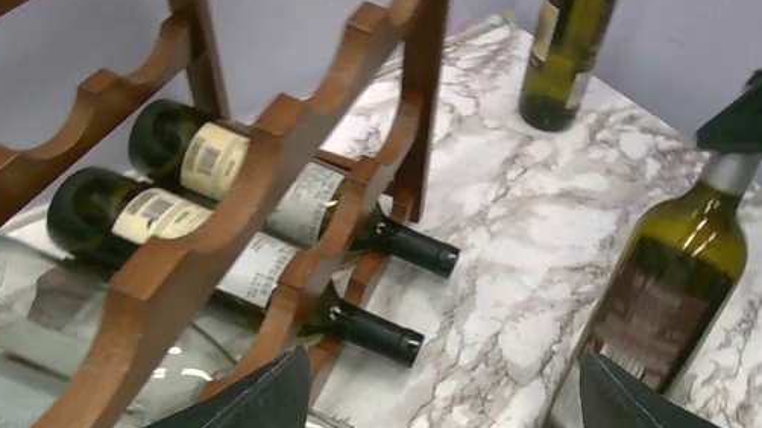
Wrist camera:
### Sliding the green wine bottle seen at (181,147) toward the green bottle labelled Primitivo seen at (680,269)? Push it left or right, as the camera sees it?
right

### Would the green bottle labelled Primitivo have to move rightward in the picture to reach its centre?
no

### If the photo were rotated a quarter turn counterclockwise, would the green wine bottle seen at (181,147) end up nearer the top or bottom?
bottom

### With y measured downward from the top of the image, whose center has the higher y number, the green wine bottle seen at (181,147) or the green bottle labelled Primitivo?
the green bottle labelled Primitivo

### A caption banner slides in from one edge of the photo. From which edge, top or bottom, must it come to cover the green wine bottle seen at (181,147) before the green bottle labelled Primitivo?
top

